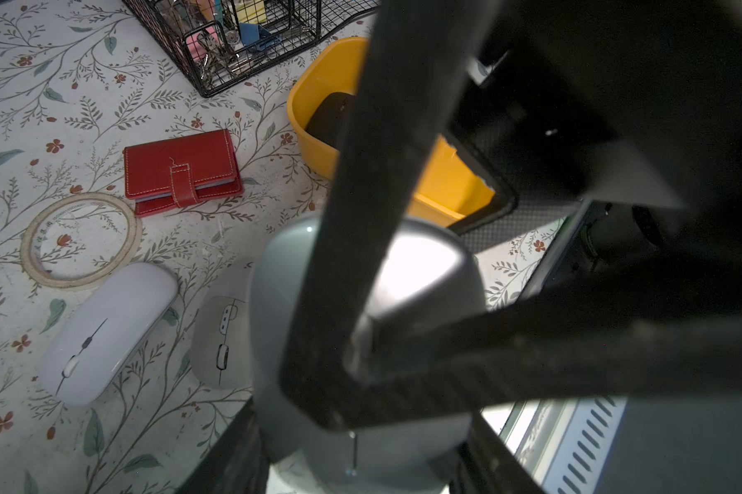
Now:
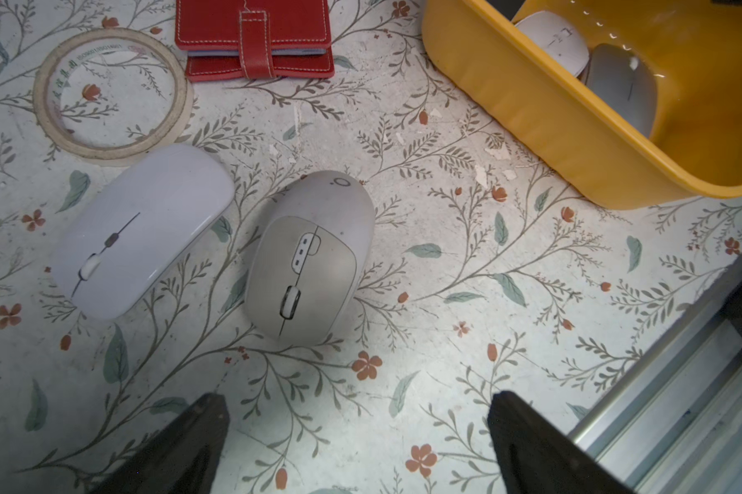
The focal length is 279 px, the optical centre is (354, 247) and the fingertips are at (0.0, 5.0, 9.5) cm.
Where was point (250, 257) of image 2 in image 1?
[193, 332]
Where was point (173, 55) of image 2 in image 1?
[124, 203]
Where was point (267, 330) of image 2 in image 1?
[211, 383]
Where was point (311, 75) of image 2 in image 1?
[227, 195]
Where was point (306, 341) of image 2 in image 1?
[241, 384]
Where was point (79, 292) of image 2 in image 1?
[62, 388]
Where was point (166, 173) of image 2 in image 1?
[125, 286]
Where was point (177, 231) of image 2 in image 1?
[136, 325]
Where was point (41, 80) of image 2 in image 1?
[26, 241]
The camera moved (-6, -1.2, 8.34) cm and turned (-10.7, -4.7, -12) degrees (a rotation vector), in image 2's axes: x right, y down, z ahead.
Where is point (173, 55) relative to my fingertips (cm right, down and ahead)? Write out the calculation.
Same point in image 1: (124, 203)
Lens distortion: small, but non-square pixels can throw off triangulation
Estimated depth ≈ 19.2 cm
Right of the camera ≈ -12.5 cm
Down from the camera ≈ -12.4 cm
From the fingertips = (right, down, depth) − fingertips = (-12.5, -12.4, 19.2) − (0.0, 5.0, 9.5) = (-12.5, -17.4, 9.7) cm
Between the fingers? no
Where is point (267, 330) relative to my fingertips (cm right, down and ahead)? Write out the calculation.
Same point in image 1: (211, 383)
Lens distortion: small
With the camera's turn undone = (211, 383) rotated by (10.7, 4.7, 12) degrees = (229, 293)
Disparity in x = 229 − 267 = -38 px
Pixels from centre = 229 − 354 = -125 px
Depth = (focal length × move right − pixels from centre × move ahead) ÷ disparity = (279 × (-6) − (-125) × 8.34) ÷ (-38) = (-1674 − (-1042.5)) ÷ (-38) = -631.5 ÷ (-38) = 16.6 cm
Right of the camera ≈ -5.2 cm
Down from the camera ≈ 4.6 cm
From the fingertips = (right, down, depth) − fingertips = (-5.2, 4.6, 16.6) − (0.0, 5.0, 9.5) = (-5.2, -0.4, 7.1) cm
Between the fingers? no
